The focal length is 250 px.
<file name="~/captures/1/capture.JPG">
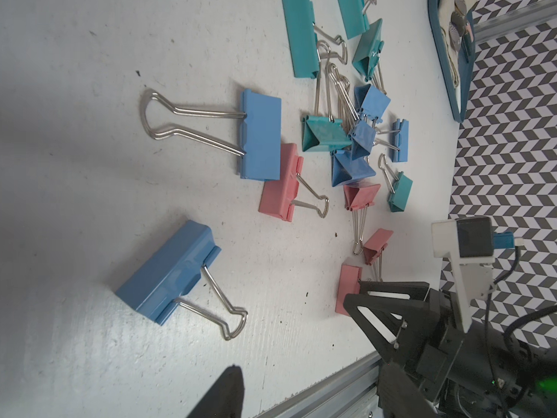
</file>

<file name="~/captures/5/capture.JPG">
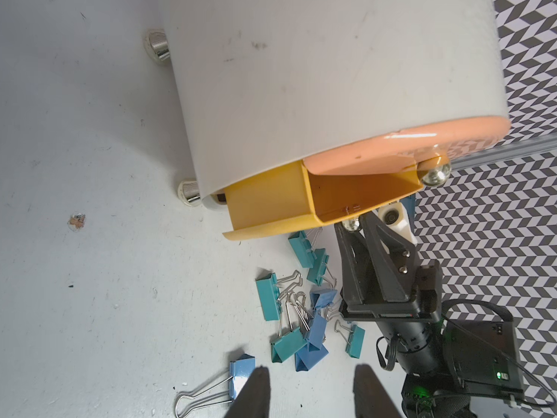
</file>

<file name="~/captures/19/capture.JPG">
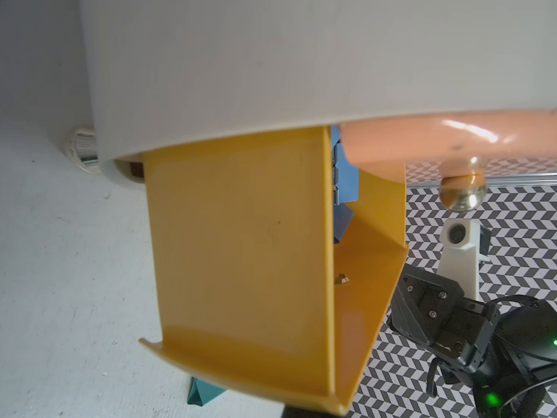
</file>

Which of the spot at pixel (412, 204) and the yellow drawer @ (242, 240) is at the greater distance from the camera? spot at pixel (412, 204)
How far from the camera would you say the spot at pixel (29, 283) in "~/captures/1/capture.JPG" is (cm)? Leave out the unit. 10.9
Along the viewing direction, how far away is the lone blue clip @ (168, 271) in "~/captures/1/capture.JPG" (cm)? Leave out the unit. 13.1
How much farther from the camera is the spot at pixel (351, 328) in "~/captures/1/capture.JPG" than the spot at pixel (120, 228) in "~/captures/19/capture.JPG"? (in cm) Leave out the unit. 11.0
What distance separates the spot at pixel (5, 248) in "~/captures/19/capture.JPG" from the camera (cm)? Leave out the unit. 14.2
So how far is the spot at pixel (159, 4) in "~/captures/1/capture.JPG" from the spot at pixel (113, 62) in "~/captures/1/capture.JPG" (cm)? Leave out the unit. 3.9
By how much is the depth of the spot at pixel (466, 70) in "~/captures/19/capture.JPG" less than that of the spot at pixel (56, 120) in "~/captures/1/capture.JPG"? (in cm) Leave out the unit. 6.5
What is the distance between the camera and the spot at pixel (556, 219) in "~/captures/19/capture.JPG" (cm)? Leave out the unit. 62.3
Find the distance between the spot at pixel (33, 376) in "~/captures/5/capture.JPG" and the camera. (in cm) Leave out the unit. 17.6
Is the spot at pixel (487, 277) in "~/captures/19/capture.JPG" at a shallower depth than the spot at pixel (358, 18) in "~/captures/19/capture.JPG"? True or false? false
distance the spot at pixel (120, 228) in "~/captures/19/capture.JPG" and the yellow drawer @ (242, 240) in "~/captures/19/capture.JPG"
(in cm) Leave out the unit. 15.8
